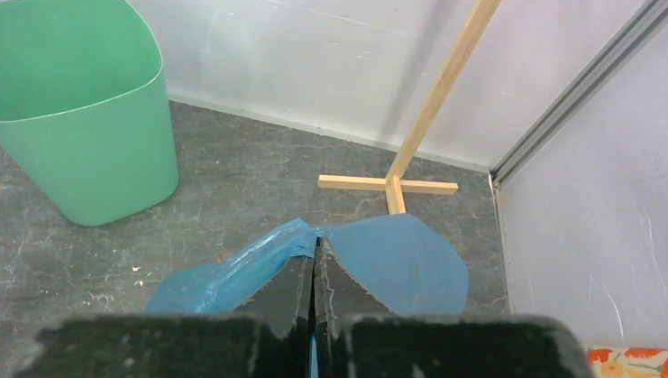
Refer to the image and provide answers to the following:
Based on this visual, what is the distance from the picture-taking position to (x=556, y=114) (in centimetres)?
69.7

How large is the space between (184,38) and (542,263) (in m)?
0.73

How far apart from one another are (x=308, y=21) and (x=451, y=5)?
0.22 meters

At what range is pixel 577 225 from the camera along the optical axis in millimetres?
609

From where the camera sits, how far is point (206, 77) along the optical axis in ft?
2.47

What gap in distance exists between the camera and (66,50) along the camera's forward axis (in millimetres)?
543

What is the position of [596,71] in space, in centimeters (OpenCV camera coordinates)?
(40.6, -18.1, 62.2)

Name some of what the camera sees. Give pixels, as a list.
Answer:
- bag (389, 263)

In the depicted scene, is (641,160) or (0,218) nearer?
(641,160)

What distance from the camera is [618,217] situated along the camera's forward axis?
537 millimetres

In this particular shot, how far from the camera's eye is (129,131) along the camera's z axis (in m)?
0.46

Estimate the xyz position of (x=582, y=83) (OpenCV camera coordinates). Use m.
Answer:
(0.400, -0.170, 0.646)

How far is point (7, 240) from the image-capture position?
555 millimetres

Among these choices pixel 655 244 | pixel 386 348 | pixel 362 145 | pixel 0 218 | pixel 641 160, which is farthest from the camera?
pixel 362 145

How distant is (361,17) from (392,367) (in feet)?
2.18

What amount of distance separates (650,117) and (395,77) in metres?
0.37

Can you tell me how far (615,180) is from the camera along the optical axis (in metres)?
0.56
